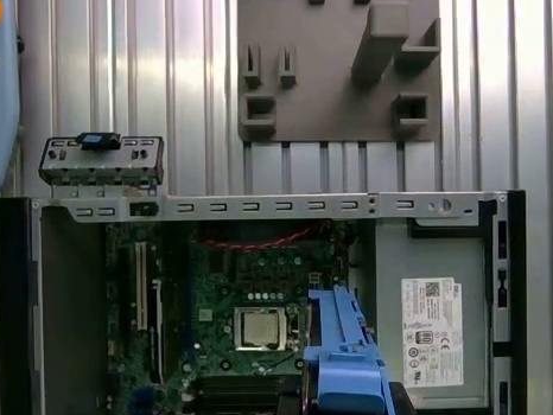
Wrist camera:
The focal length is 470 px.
Question: Would you say the surface at x=213, y=325 or the large grey metal box at x=433, y=327 is farther from the camera?
A. the large grey metal box at x=433, y=327
B. the surface at x=213, y=325
Answer: B. the surface at x=213, y=325

Question: Would you say the surface at x=52, y=342 or the surface at x=144, y=121 is farther from the camera?
A. the surface at x=144, y=121
B. the surface at x=52, y=342
Answer: A. the surface at x=144, y=121

Question: Would you say the surface at x=516, y=406 or the surface at x=84, y=52 is farther from the camera?
A. the surface at x=84, y=52
B. the surface at x=516, y=406
Answer: A. the surface at x=84, y=52

Question: Tell me how far into the scene the surface at x=278, y=279 sits, measured from the camera.
A. 675 millimeters
B. 469 millimeters
Answer: B. 469 millimeters

Question: Guess how far the surface at x=234, y=129 is from the lens.
A. 493 millimeters
B. 309 millimeters
Answer: A. 493 millimeters

Question: Quick check: how far is the large grey metal box at x=433, y=327 from the surface at x=234, y=129?
A. 283 millimeters
B. 200 millimeters
Answer: A. 283 millimeters

